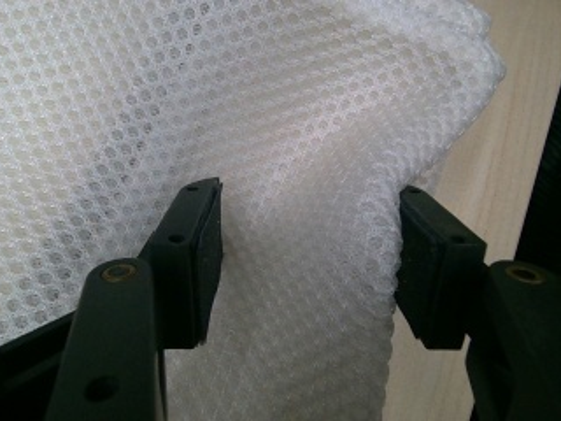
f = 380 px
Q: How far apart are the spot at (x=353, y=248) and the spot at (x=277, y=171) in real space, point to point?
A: 0.032 meters.
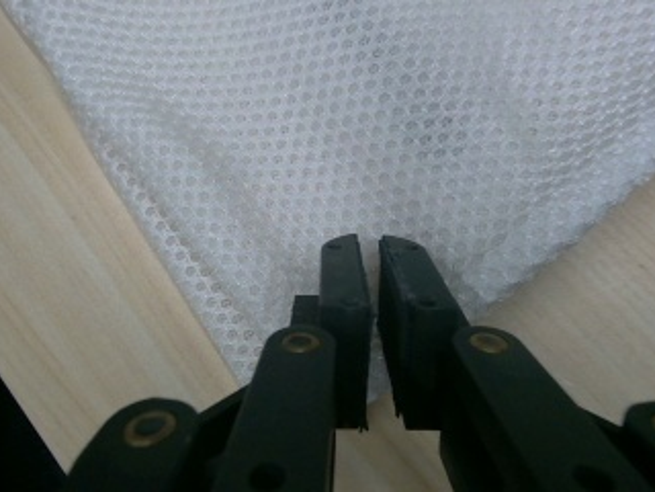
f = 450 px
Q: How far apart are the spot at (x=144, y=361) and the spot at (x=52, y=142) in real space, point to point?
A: 0.072 meters.
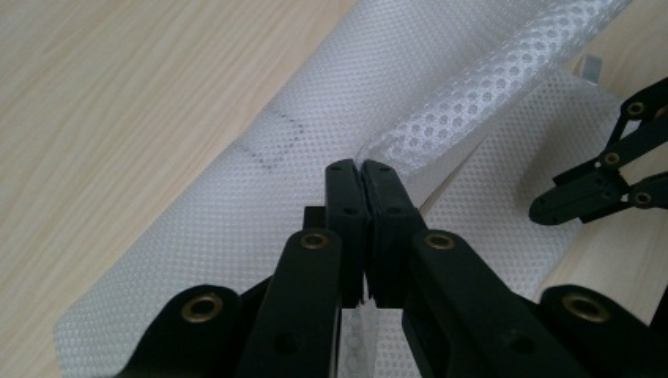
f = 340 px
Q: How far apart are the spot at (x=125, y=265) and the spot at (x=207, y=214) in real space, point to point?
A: 0.057 meters.
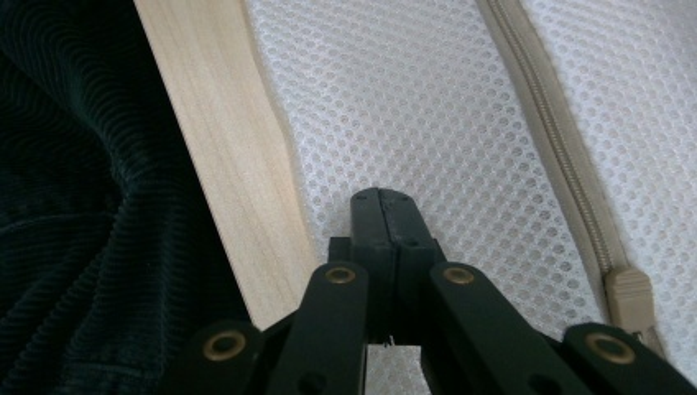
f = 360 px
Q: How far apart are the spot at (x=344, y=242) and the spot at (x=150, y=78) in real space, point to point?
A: 0.107 meters.
